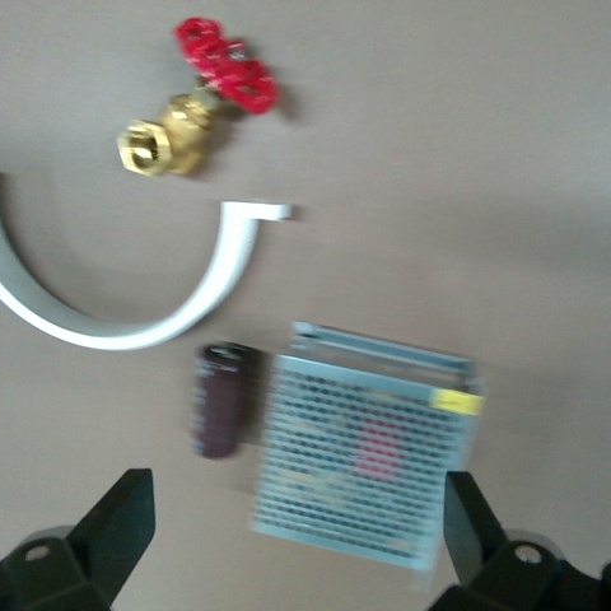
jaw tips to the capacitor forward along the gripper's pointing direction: 4.2 inches.
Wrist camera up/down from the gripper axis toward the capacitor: Up.
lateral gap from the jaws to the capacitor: Left 1.8 inches.
